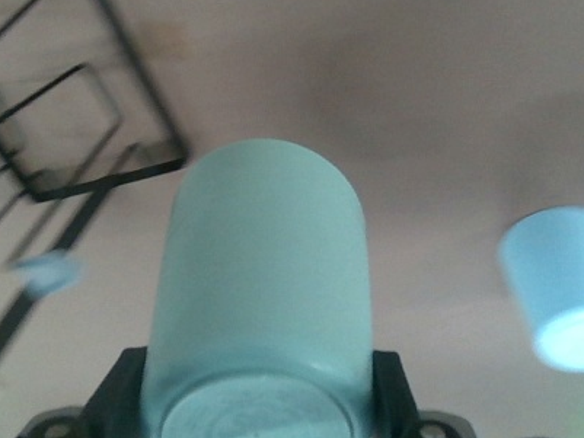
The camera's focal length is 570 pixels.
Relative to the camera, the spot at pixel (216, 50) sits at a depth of 33.1 cm.
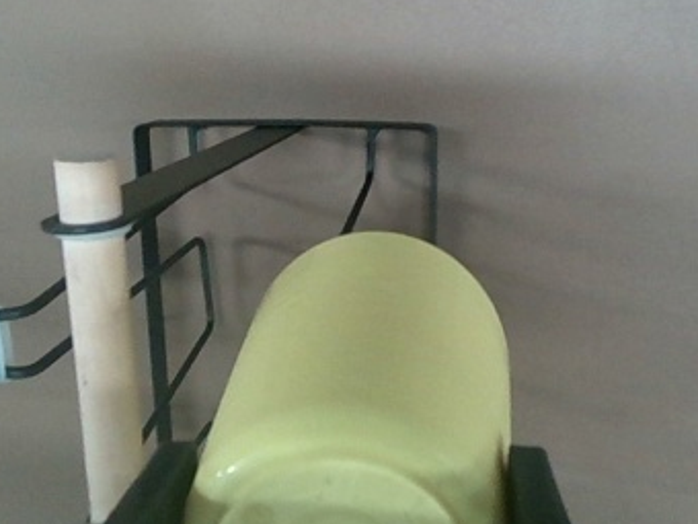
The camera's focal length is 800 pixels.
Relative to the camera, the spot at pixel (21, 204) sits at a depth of 37.6 cm.
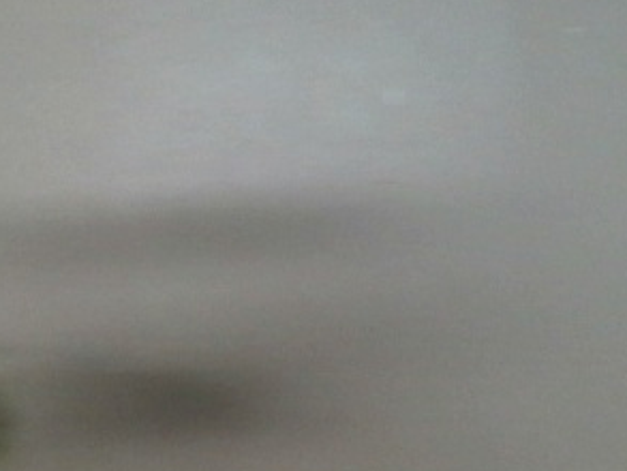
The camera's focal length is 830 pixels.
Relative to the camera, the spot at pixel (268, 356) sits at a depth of 43.8 cm.
